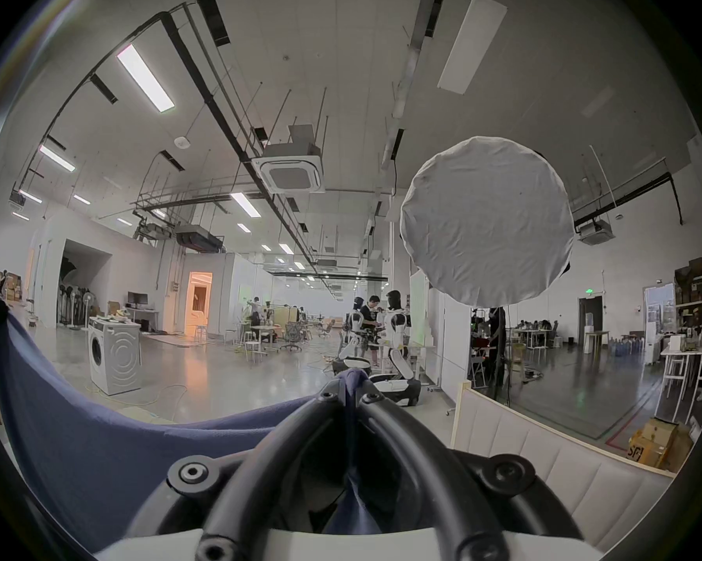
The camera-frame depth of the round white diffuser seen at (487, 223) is 81.4 centimetres.
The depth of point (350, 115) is 383.6 centimetres.
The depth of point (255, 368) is 399.5 centimetres.
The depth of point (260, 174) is 304.5 centimetres.
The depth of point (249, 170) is 344.7 centimetres.
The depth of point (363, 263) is 746.0 centimetres.
